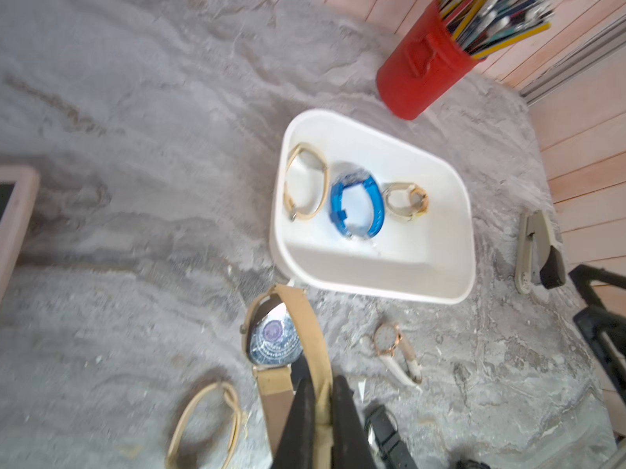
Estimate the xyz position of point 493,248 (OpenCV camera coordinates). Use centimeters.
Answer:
(30.1, 2.3, 42.2)

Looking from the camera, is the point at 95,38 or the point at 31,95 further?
the point at 95,38

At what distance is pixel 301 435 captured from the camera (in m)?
0.067

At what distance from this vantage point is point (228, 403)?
0.215 meters

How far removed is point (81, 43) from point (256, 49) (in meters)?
0.162

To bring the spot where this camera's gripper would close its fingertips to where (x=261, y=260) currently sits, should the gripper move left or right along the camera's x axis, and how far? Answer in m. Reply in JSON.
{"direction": "left", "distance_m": 0.056}

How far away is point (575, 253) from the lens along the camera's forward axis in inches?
21.75

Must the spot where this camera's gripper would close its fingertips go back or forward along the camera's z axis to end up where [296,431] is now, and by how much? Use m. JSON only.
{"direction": "back", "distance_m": 0.026}

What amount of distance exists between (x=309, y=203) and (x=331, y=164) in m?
0.053

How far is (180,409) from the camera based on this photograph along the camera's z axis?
214 millimetres

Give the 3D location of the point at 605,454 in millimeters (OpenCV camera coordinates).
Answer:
(517, 362, 428)

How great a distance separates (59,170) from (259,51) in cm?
23.2

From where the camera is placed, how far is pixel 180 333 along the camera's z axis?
225 millimetres

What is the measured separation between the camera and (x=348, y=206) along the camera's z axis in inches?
12.41

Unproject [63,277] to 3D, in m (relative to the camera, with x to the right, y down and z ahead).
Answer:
(-0.185, 0.030, 0.205)

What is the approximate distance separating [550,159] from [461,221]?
490 mm

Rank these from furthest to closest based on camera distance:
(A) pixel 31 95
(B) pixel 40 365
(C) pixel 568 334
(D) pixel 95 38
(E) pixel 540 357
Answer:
1. (C) pixel 568 334
2. (E) pixel 540 357
3. (D) pixel 95 38
4. (A) pixel 31 95
5. (B) pixel 40 365

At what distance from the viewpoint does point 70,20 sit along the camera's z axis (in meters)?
0.248

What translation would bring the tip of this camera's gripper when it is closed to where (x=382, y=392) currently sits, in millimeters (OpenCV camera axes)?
(73, 113, 192)

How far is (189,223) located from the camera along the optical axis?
0.247 metres

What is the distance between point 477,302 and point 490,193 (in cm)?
19.3

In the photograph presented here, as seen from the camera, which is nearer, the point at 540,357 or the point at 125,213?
the point at 125,213

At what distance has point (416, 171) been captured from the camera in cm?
32.3

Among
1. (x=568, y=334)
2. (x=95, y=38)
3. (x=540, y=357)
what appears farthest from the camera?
(x=568, y=334)

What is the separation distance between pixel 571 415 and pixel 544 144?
0.533m

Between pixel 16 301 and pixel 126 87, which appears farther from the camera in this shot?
pixel 126 87

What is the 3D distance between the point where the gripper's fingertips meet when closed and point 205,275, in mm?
181
